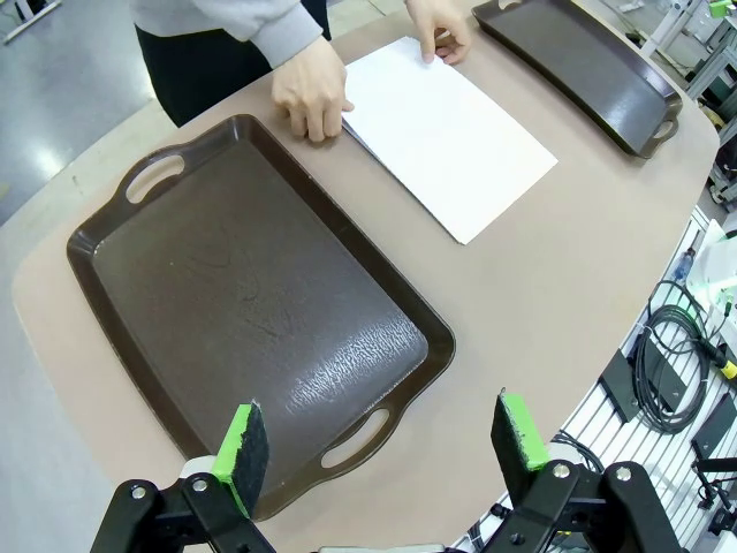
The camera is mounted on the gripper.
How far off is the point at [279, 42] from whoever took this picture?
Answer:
About 416 mm.
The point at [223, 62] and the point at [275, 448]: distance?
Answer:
Roughly 567 mm in a straight line.
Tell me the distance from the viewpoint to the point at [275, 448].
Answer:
Approximately 388 mm.
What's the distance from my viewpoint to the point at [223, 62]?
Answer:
Around 576 mm.
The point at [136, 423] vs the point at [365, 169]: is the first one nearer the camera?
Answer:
yep
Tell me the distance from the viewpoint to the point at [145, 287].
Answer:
Roughly 424 mm.
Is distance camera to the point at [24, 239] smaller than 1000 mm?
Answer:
nope
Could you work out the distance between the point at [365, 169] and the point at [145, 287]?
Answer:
I'd say 295 mm.
